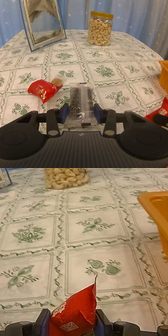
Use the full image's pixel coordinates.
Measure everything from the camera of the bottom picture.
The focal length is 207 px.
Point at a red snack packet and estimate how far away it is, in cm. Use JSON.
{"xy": [72, 319], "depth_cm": 12.5}
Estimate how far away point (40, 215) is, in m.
0.332
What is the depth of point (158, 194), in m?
0.211
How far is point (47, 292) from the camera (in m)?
0.212
